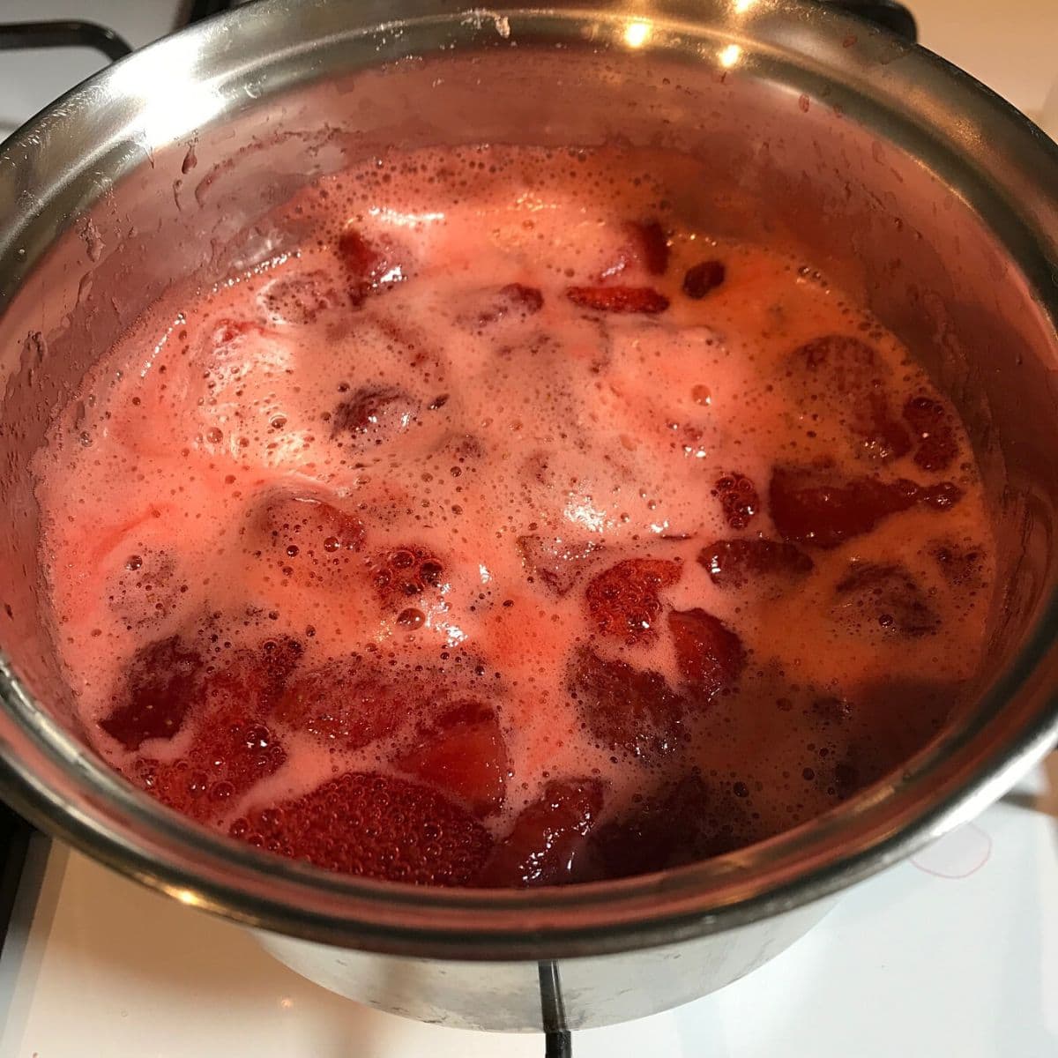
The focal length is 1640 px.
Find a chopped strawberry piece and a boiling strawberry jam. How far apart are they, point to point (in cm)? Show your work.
Chopped strawberry piece: at (374, 831), depth ≈ 26.4 cm
Boiling strawberry jam: at (510, 533), depth ≈ 30.2 cm
Offset across the image ≈ 5.2 cm
Depth offset = 30.2 - 26.4 = 3.8 cm
Straight-line distance = sqrt(offset across the image^2 + depth offset^2) = sqrt(5.2^2 + 3.8^2) = 6.4 cm
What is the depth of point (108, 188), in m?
0.286
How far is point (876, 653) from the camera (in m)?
0.285
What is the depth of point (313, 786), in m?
0.271
